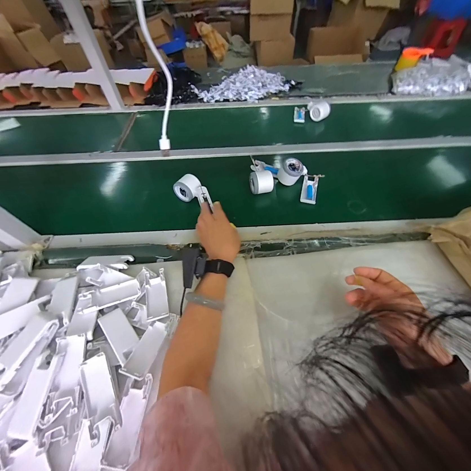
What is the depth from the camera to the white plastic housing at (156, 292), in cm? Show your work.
Edge pixels: (160, 269), (163, 317)
Actual size parallel to the image plane ≈ 9.2 cm
Size in pixels = √((163 − 160)² + (317 − 269)²) = 48 px
Focal length ≈ 210 px
Depth = focal length × actual size ÷ size in pixels = 210 × 9.2 ÷ 48 = 40.2 cm
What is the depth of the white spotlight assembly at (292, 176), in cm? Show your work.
Edge pixels: (279, 168), (316, 192)
Actual size parallel to the image plane ≈ 12.2 cm
Size in pixels = √((316 − 279)² + (192 − 168)²) = 44 px
Depth = focal length × actual size ÷ size in pixels = 210 × 12.2 ÷ 44 = 58.2 cm
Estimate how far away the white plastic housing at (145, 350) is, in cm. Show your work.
Edge pixels: (165, 324), (129, 377)
Actual size parallel to the image plane ≈ 10.4 cm
Size in pixels = √((165 − 129)² + (377 − 324)²) = 64 px
Depth = focal length × actual size ÷ size in pixels = 210 × 10.4 ÷ 64 = 34.1 cm
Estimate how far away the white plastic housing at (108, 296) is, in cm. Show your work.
Edge pixels: (76, 306), (140, 289)
Actual size parallel to the image plane ≈ 12.5 cm
Size in pixels = √((140 − 76)² + (306 − 289)²) = 66 px
Depth = focal length × actual size ÷ size in pixels = 210 × 12.5 ÷ 66 = 39.8 cm
